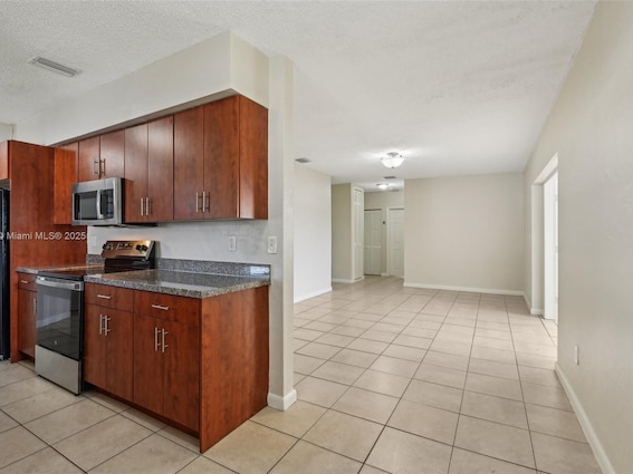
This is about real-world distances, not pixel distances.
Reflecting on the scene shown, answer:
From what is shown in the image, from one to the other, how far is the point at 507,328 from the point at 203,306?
4262 millimetres

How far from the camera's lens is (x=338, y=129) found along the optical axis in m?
4.21

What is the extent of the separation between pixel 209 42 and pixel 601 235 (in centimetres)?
268

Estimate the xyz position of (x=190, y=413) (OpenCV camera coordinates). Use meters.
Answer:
(-0.76, 1.06, 1.99)

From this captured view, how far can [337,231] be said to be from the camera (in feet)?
27.7

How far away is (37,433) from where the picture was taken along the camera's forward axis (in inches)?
80.3

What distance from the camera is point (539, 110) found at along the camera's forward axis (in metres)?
3.62

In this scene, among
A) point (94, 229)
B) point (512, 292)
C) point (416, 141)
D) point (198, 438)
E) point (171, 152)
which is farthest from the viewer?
point (512, 292)

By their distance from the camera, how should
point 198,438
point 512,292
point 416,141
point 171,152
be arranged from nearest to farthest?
point 198,438, point 171,152, point 416,141, point 512,292

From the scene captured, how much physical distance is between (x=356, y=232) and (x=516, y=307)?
3.91 m

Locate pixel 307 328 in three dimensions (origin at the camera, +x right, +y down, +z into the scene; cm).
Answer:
(-13, 123, 452)

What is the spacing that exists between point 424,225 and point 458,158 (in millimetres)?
2336

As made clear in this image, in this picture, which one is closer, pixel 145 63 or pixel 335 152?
pixel 145 63

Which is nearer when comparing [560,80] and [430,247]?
[560,80]

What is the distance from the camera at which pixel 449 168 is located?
6734 millimetres

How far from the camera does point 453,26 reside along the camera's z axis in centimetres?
219

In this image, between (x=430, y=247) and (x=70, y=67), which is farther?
(x=430, y=247)

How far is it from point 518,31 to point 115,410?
3766 mm

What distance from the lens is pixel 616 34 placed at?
5.73 feet

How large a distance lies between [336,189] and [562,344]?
6.19m

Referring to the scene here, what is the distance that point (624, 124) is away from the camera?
1630mm

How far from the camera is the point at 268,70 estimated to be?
2509 millimetres

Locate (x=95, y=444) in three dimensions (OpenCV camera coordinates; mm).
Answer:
(-1321, 1240, 1952)
